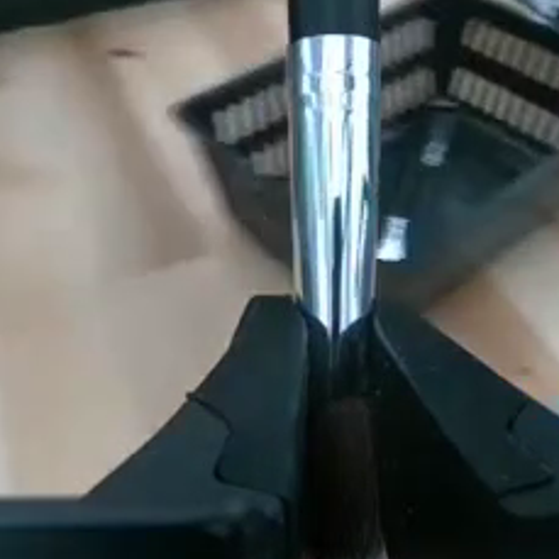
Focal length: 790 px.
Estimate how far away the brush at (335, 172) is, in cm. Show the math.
Real span ≈ 1.0 cm
Edges: (291, 172), (377, 172)
Span in pixels = 377 - 291 = 86 px
Depth = focal length · real span / span in pixels = 790 · 1.0 / 86 = 9.2 cm
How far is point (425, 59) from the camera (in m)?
0.359
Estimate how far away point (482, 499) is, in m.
0.064
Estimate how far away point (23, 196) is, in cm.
33.5
